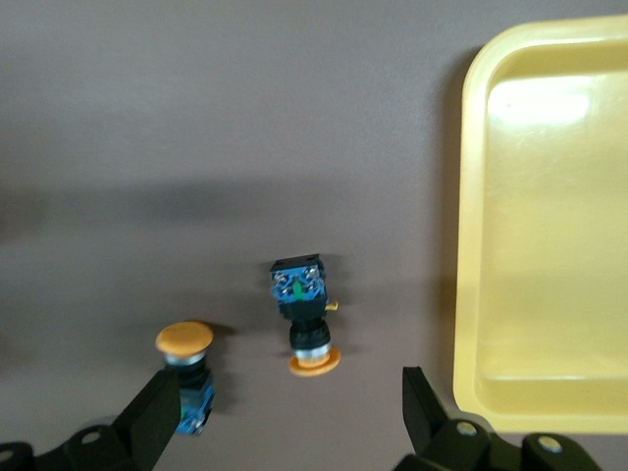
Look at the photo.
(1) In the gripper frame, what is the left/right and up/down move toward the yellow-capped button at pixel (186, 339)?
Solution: 8.1 cm to the left, 2.6 cm down.
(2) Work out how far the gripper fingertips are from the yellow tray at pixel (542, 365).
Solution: About 21.9 cm.
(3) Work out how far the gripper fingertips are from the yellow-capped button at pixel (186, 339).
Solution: About 13.8 cm.
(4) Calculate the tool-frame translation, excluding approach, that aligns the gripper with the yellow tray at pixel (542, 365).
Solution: 18.1 cm to the right, 5.0 cm down.
